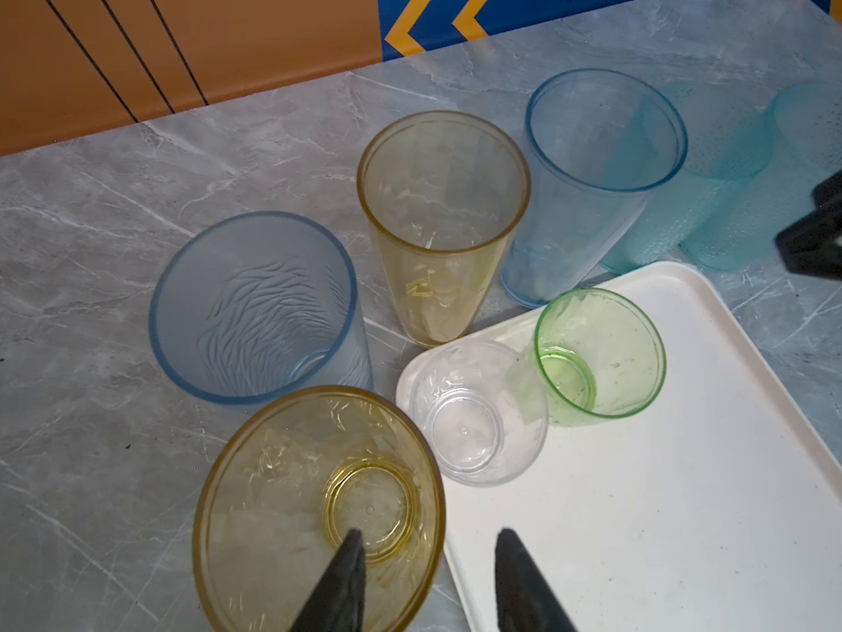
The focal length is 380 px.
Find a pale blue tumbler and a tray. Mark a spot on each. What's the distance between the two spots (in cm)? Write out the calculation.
Pale blue tumbler: at (583, 186), depth ~ 18.2 cm
Tray: at (720, 560), depth ~ 24.8 cm
Gap across the image ~ 23.3 cm
Depth gap = 24.8 - 18.2 = 6.6 cm
Distance = sqrt(gap across the image**2 + depth gap**2) = sqrt(23.3**2 + 6.6**2) = 24.2 cm
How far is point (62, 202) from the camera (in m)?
0.344
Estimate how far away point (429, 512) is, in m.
0.141
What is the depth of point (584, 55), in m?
0.435
